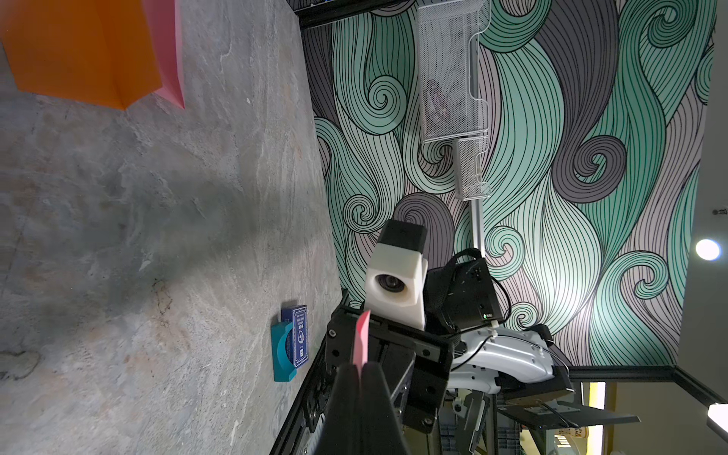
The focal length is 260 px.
Input: How far is the pink paper at (360, 359) from the end effector fingertips? I need it in inches. Return JSON.
Output: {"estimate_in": 0.2}
